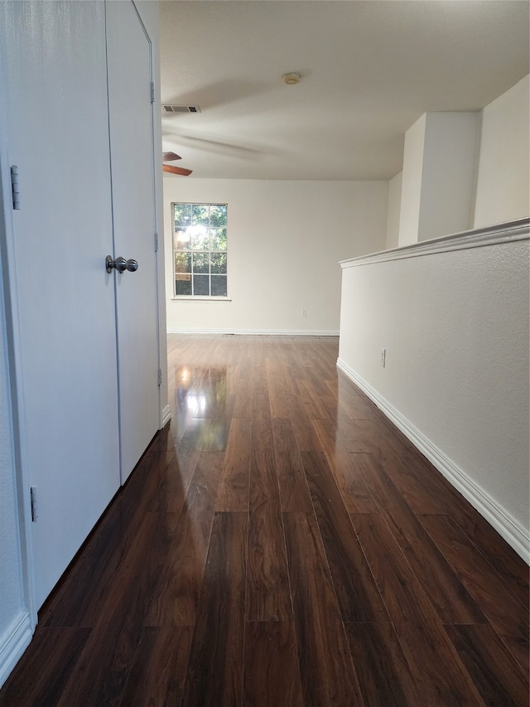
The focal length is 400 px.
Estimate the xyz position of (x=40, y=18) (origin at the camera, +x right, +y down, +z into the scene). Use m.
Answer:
(-0.54, -0.81, 0.97)

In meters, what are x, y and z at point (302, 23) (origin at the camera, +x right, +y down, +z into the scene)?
(0.24, -2.08, 2.54)

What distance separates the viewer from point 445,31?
8.66 feet

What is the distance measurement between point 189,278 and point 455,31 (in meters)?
4.91

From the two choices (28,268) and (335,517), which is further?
(335,517)

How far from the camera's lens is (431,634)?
0.95 meters

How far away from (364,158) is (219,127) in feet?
6.79

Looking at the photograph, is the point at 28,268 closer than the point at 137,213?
Yes

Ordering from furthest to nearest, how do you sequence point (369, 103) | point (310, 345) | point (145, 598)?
point (310, 345)
point (369, 103)
point (145, 598)

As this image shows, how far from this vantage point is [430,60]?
2971 mm

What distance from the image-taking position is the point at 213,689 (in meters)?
0.82

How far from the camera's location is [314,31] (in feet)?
8.61

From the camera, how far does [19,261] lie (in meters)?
0.89

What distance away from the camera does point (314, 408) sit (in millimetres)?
2781

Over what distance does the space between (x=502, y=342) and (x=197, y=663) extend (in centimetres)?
129

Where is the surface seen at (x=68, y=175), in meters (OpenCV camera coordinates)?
(-0.55, -0.50, 1.13)

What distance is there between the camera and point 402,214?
454cm

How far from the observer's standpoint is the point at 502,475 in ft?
4.44

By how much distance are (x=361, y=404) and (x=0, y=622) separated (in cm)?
243

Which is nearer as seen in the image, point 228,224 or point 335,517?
point 335,517

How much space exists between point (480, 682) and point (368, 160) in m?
5.65

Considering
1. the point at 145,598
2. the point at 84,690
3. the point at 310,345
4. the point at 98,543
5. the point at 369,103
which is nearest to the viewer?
the point at 84,690

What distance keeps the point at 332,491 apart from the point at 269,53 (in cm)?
298
